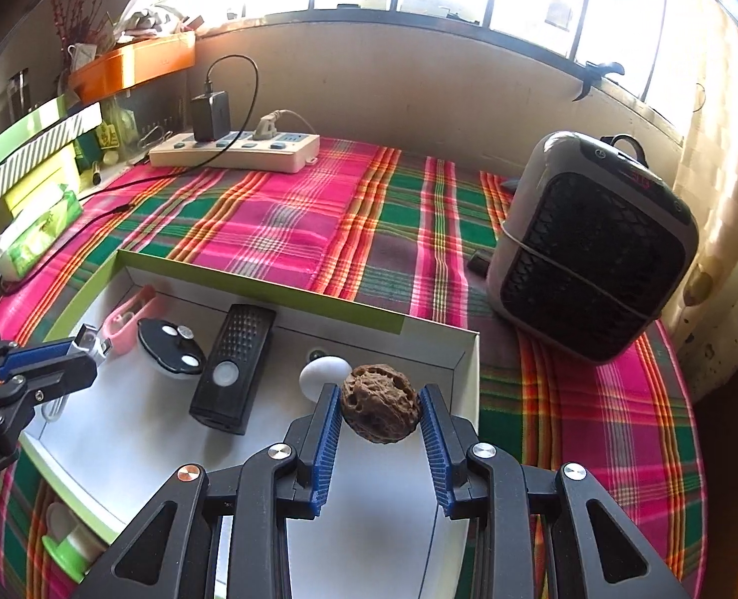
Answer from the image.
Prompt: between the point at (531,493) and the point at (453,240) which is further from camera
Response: the point at (453,240)

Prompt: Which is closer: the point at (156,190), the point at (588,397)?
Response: the point at (588,397)

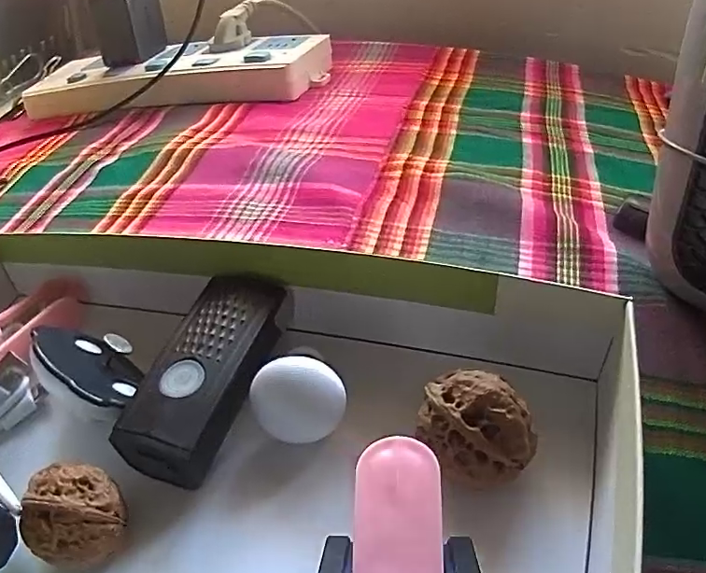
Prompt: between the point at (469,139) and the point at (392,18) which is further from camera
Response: the point at (392,18)

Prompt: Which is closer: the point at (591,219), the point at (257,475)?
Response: the point at (257,475)

